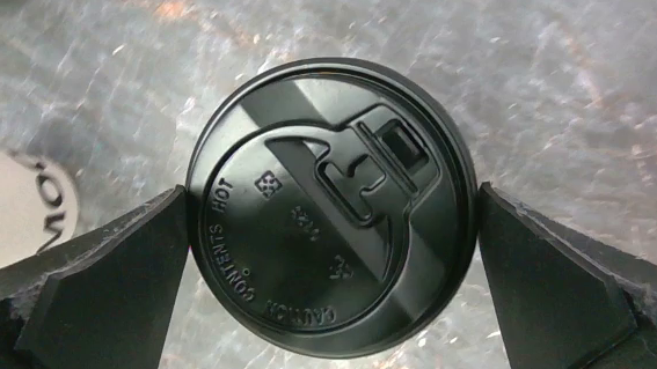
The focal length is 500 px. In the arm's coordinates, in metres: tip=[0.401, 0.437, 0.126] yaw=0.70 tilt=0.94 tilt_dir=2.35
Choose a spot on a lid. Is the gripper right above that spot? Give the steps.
Lid: at (331, 178)
Spot straight below the gripper: (332, 198)
Offset right in the picture ~ 0.001 m
Offset up in the picture ~ 0.006 m
Picture right, in the arm's axes = (cos(yaw), sin(yaw)) = (cos(0.70), sin(0.70)) = (0.765, 0.644)
Picture up, in the arm's axes = (-sin(yaw), cos(yaw)) = (-0.644, 0.765)
Move = offset right * picture right + offset up * picture up = 0.001 * (0.765, 0.644) + 0.006 * (-0.644, 0.765) = (-0.003, 0.005) m
New position = tip + move = (0.401, 0.437) + (-0.003, 0.005) = (0.398, 0.442) m
Distance to move = sqrt((-0.003)**2 + 0.005**2) = 0.006 m
Lined up (within 0.02 m)? 0.006 < 0.02, so yes
